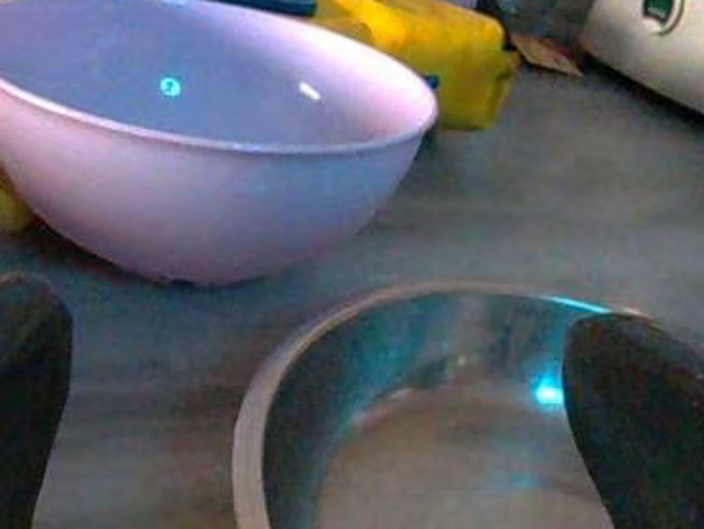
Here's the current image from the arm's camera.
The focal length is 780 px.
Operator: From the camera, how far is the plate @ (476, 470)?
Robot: 18.7 centimeters
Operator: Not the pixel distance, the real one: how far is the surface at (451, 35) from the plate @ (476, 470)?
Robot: 22.2 centimeters
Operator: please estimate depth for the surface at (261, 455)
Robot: 14.4 centimeters
